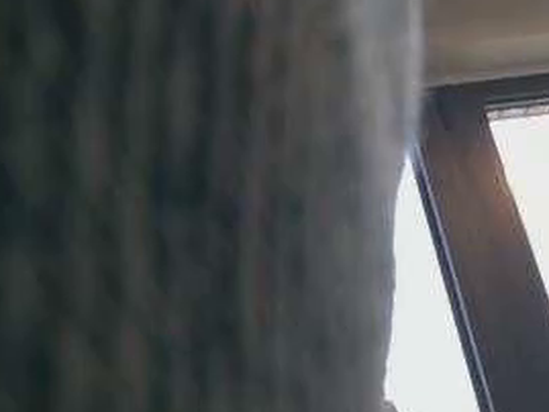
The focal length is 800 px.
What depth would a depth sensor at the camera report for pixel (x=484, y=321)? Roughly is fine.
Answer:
I'd say 1.3 m.
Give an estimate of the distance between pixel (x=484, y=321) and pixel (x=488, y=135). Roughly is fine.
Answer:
Close to 0.4 m.
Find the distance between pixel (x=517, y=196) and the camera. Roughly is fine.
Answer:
It's about 1.4 m away.
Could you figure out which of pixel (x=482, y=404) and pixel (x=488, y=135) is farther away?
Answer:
Pixel (x=488, y=135) is the farther one.
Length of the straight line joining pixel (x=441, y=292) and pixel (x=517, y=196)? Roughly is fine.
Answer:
My estimate is 0.2 m.
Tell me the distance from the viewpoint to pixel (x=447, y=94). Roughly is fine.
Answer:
Roughly 1.4 m.
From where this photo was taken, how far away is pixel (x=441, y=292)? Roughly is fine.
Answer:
Depth: 1.3 m.
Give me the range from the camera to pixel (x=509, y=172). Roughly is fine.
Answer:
Estimated at 1.4 m.
